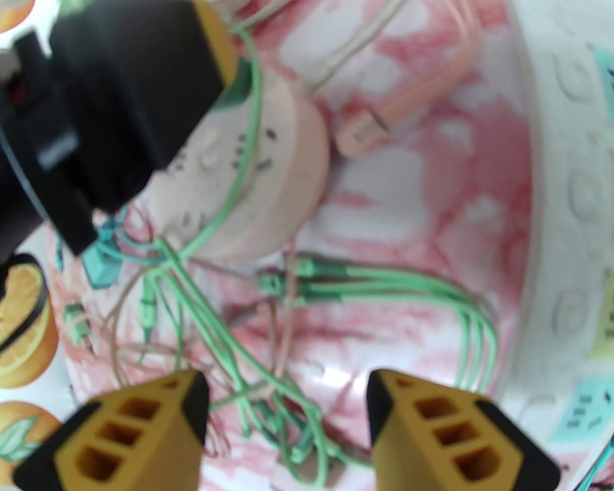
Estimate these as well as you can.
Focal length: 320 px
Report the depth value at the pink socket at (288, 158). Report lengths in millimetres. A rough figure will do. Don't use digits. One hundred twenty-five millimetres.
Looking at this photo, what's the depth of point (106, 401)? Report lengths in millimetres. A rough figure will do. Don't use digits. Sixty-two millimetres.
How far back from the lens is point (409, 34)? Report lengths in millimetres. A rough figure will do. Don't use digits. One hundred twenty-four millimetres.
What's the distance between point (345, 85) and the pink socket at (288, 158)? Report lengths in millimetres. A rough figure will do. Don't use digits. Fifty-seven millimetres.
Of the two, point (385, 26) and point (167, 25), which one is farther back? Point (385, 26).
